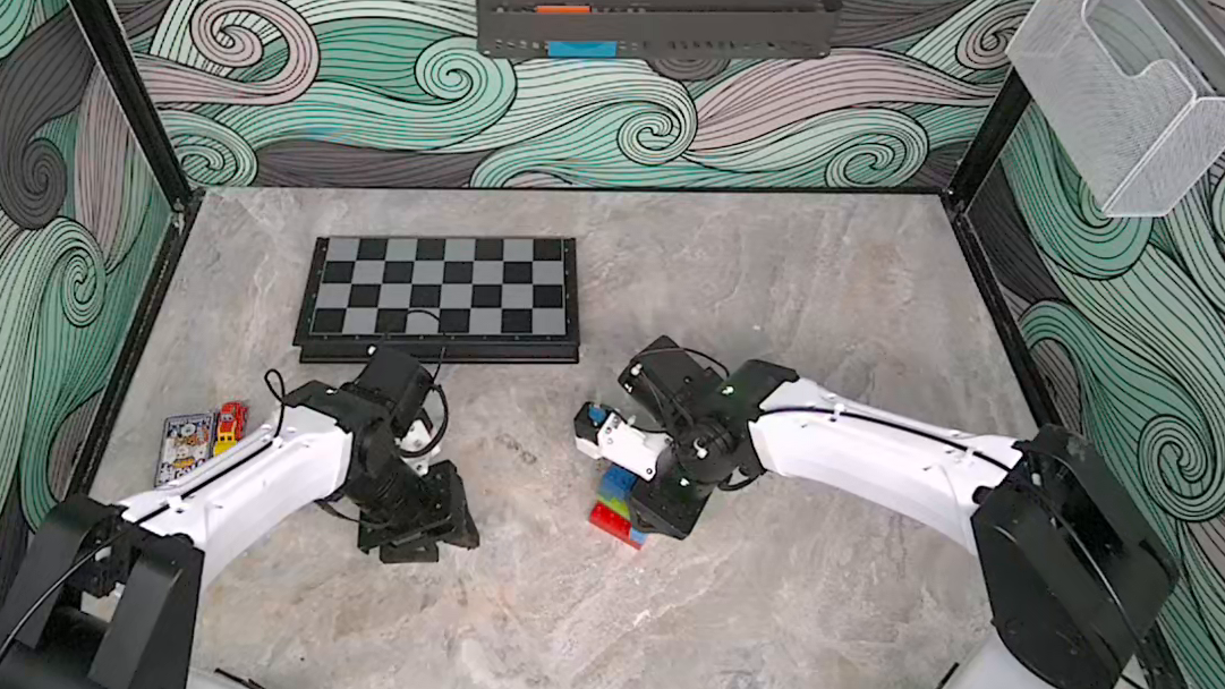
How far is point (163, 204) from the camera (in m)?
1.249
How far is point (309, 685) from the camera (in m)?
0.807
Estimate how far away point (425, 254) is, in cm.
111.3
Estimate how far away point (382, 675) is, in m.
0.809
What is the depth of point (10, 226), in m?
0.886
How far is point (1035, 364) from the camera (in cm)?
110.0
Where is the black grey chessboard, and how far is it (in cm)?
(486, 299), 105.7 cm
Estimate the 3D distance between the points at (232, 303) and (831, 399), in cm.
80.6
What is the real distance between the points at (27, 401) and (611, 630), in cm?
68.1
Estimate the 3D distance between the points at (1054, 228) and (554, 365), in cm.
67.3
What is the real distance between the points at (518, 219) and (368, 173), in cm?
23.9
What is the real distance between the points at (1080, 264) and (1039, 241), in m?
0.085
